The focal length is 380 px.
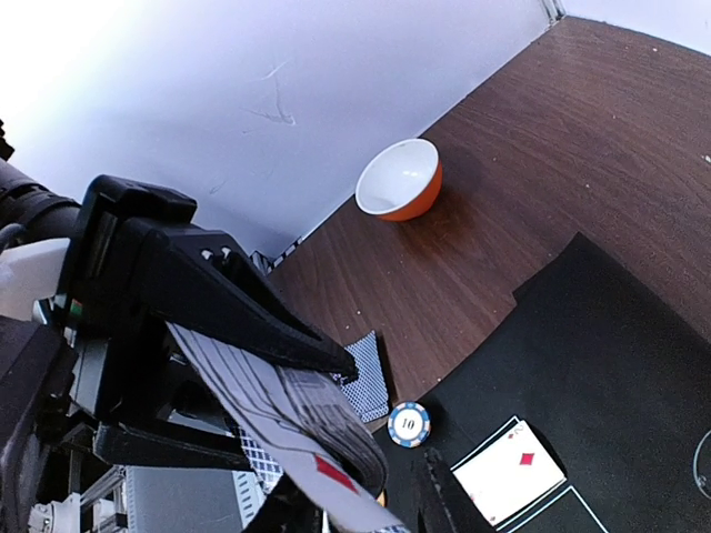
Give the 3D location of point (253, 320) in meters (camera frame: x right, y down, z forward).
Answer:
(-0.031, 0.017, 0.107)

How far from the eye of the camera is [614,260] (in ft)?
0.944

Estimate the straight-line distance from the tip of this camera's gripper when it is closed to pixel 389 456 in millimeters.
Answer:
268

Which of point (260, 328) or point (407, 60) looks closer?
point (260, 328)

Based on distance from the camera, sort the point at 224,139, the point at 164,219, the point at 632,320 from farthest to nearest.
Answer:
the point at 224,139 → the point at 632,320 → the point at 164,219

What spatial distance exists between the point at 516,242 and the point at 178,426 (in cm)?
34.5

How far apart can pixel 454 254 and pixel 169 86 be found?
1.495ft

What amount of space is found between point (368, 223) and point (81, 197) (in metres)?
0.480

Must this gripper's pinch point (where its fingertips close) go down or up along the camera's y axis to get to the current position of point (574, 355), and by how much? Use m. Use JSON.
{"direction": "down", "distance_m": 0.022}

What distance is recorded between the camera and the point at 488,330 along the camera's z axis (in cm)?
33.9

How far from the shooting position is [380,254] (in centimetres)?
47.8

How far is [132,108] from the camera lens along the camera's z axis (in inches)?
17.94

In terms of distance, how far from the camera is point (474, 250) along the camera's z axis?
1.289 ft

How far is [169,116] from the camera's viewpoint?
1.587ft

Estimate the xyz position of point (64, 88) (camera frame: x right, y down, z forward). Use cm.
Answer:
(-43.6, -25.9, 39.5)

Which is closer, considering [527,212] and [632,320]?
[632,320]

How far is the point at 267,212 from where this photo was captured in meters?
0.636

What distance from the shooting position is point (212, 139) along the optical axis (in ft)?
1.736

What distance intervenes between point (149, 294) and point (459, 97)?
57.5cm

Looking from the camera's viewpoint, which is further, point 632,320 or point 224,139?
point 224,139

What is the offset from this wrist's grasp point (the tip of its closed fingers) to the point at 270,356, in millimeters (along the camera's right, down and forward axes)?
(-29, -27, 18)

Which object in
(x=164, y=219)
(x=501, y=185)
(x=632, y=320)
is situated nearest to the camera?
(x=164, y=219)

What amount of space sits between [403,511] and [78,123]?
0.656 meters

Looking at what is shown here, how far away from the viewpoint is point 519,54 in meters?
0.511

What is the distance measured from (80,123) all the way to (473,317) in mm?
603

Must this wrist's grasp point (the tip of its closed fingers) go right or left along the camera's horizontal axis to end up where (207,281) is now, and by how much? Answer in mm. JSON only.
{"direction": "left", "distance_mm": 45}

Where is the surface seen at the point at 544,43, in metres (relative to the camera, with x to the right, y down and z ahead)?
(0.297, -0.355, 0.489)
